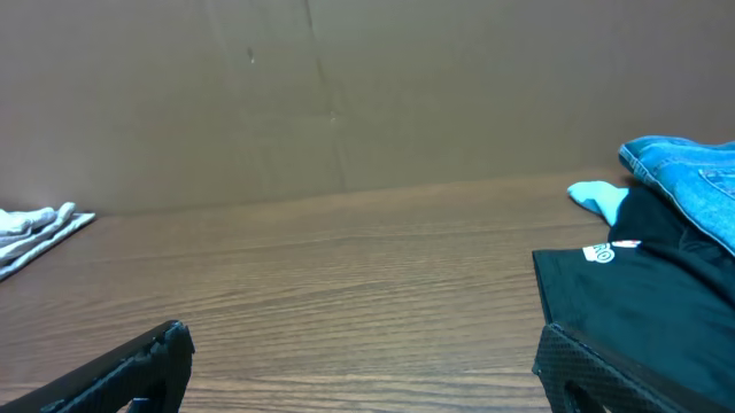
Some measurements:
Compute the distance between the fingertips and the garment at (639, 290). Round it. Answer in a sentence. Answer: The garment at (639, 290) is 33 cm away.
